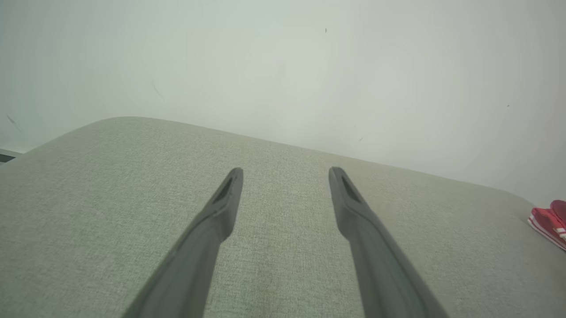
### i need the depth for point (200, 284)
6.5 centimetres

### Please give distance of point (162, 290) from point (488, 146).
91.3 centimetres

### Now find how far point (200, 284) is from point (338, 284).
17.6 centimetres

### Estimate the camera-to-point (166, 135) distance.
38.8 centimetres

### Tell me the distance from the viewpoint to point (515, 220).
38.4 centimetres

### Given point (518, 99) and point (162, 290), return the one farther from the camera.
Point (518, 99)

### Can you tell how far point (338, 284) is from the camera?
20.2 centimetres

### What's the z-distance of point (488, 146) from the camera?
65.1 centimetres

